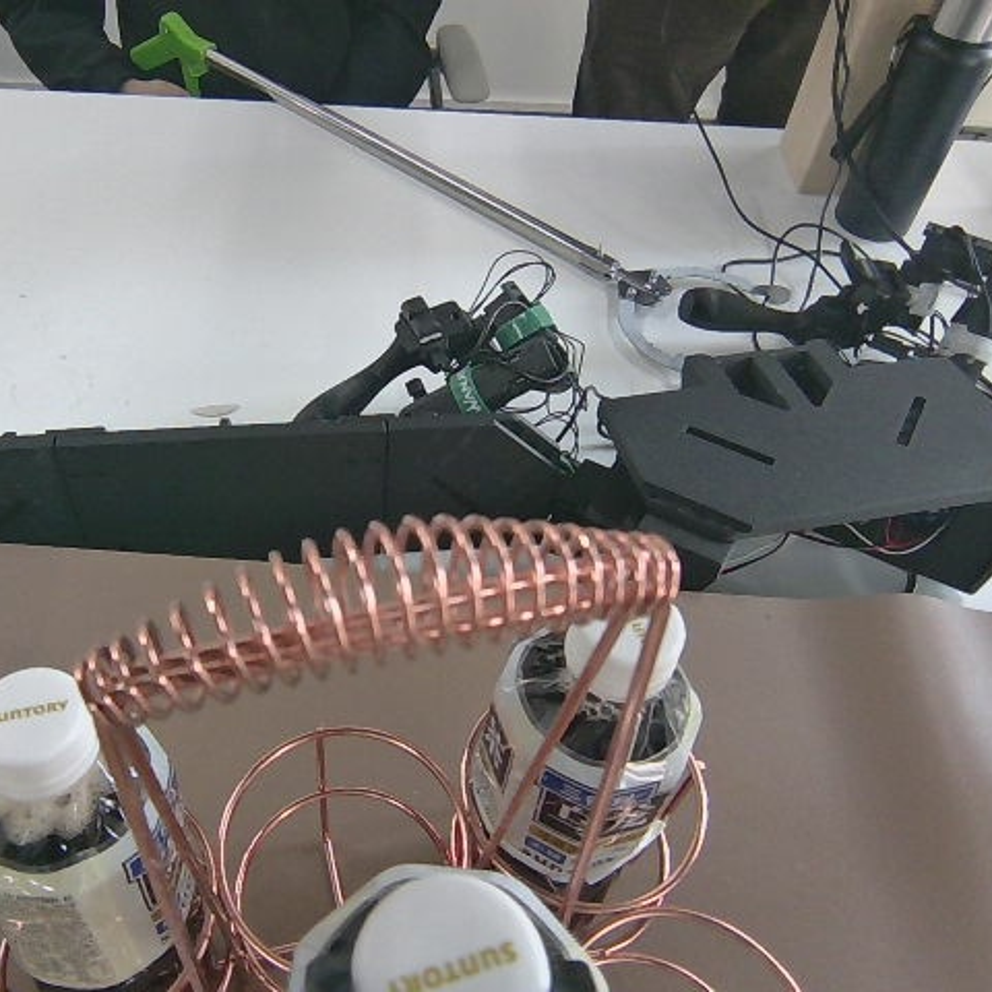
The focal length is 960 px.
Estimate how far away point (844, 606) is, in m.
0.52
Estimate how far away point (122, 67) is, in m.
1.23
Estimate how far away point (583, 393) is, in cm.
66.3
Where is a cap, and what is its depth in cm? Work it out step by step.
Position in the image: (34, 738)
Opposite edges: (4, 676), (59, 794)
Apparent size = √((59 - 4)² + (794 - 676)²) = 130 px
Actual size ≈ 3.3 cm
Depth = focal length × actual size / apparent size = 960 × 3.3 / 130 = 24.4 cm
